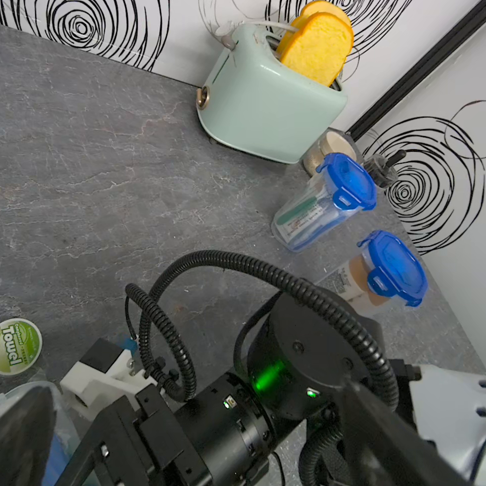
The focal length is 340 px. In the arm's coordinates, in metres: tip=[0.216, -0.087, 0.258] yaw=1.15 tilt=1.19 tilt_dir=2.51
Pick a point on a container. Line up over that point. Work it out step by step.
Container: at (336, 194)
Going straight down, the gripper lands at: (47, 461)
Gap right in the picture ≈ 0.279 m
Gap up in the picture ≈ 0.275 m
Picture right, in the arm's axes = (cos(yaw), sin(yaw)) = (cos(1.15), sin(1.15)) = (0.408, 0.913)
Picture up, in the arm's axes = (-sin(yaw), cos(yaw)) = (-0.913, 0.408)
Move = gap right * picture right + gap up * picture up = 0.279 * (0.408, 0.913) + 0.275 * (-0.913, 0.408) = (-0.137, 0.367) m
Goal = tip + move = (0.216, -0.087) + (-0.137, 0.367) = (0.079, 0.280) m
Distance to move = sqrt((-0.137)^2 + 0.367^2) = 0.392 m
Already lined up (within 0.02 m)? 0.392 >= 0.02, so no
